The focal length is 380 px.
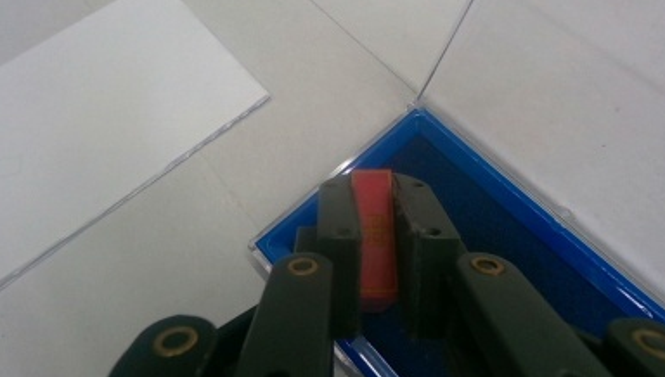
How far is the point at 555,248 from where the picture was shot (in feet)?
0.411

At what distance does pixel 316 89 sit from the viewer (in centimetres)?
17.3

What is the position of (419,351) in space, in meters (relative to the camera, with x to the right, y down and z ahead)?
(0.027, 0.051, 0.116)

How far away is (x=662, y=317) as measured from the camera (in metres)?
0.113

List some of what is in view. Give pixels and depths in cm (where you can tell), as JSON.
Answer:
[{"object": "shallow blue box", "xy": [525, 230], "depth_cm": 12.9}, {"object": "clear lid", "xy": [577, 90]}]

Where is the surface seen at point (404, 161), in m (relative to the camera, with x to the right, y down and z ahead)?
(0.027, -0.010, 0.141)

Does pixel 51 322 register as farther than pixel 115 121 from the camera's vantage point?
No

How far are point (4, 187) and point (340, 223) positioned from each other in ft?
0.539

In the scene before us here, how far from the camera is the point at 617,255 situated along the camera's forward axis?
13.8cm

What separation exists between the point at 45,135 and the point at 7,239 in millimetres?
48

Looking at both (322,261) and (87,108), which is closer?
(322,261)

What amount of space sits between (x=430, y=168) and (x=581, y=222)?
0.063m

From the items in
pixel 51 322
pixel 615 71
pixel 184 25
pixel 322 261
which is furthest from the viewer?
pixel 184 25

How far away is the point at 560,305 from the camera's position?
119mm

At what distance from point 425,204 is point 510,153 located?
0.088 meters

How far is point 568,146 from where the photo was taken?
15.6 cm

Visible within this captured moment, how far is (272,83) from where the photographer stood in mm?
176

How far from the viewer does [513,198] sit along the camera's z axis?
0.428 ft
